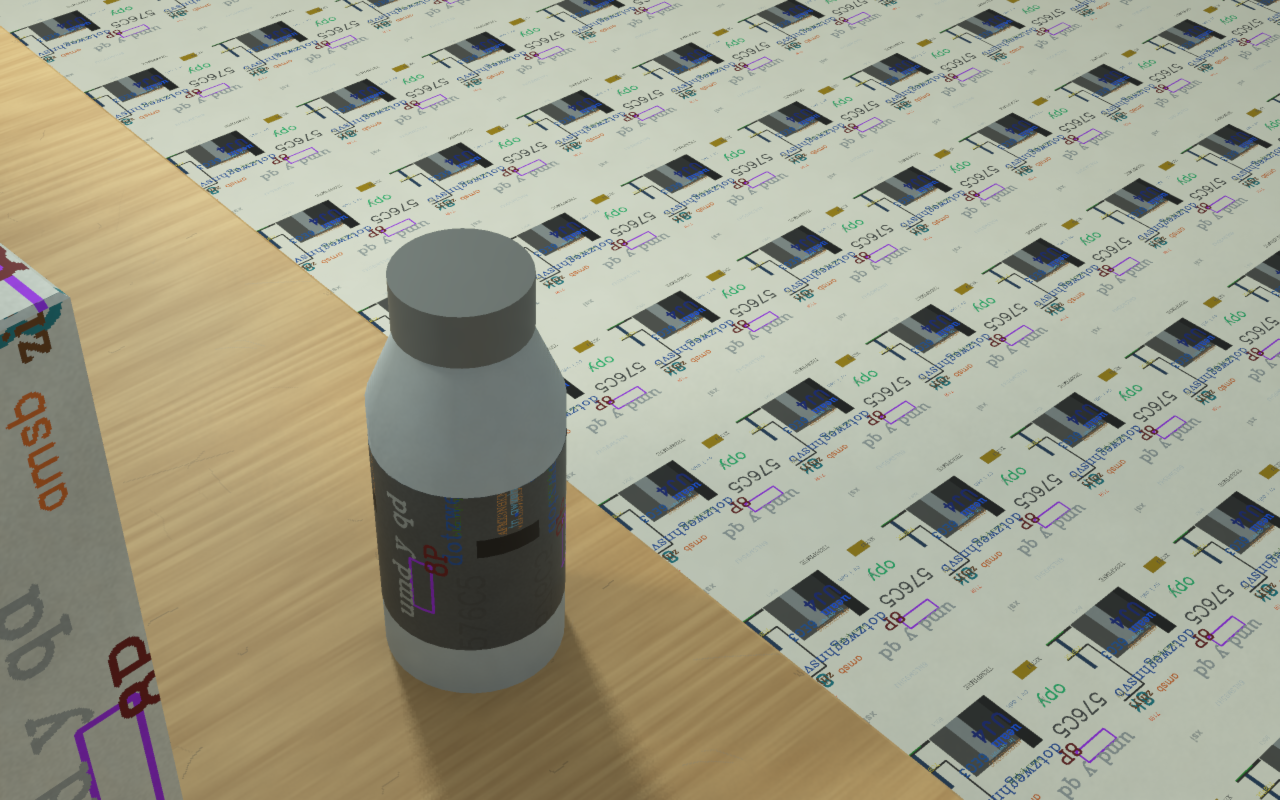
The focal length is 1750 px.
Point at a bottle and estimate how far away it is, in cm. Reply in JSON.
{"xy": [468, 465], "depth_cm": 35.7}
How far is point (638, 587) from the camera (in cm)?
43.1
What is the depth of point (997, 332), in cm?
150.3
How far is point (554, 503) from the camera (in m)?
0.380
